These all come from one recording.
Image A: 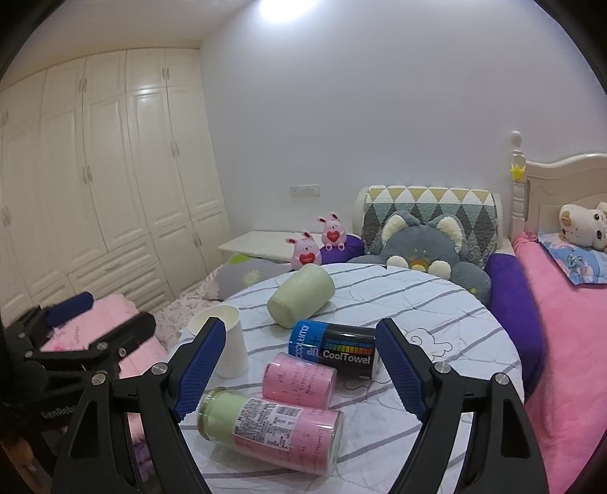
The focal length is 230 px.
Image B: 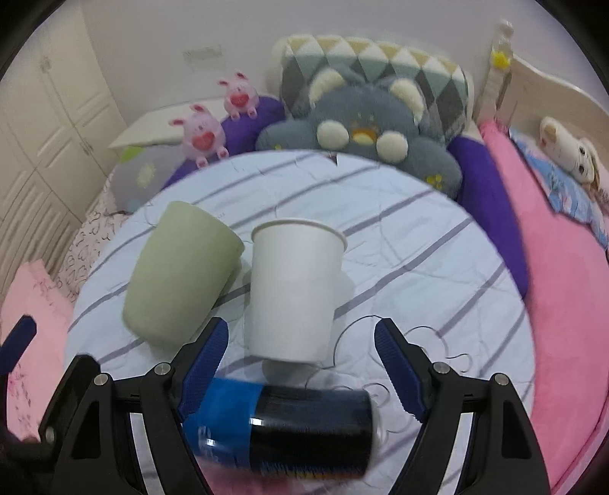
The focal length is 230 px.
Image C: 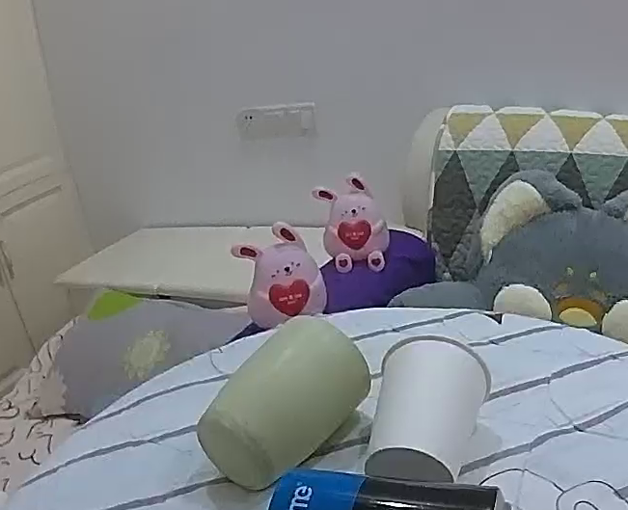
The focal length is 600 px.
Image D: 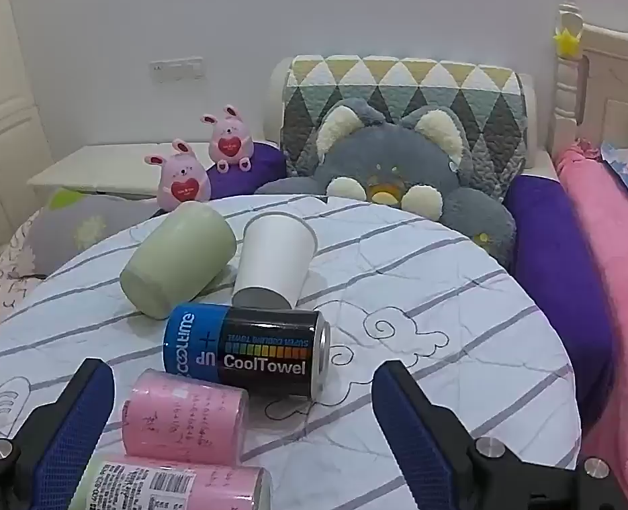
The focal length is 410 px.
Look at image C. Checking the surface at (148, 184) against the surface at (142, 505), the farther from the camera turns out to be the surface at (148, 184).
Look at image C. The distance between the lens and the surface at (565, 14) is 104.9 centimeters.
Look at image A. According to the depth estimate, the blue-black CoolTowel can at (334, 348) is 25.0 centimeters from the camera.
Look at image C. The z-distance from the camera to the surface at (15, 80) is 184.7 centimeters.
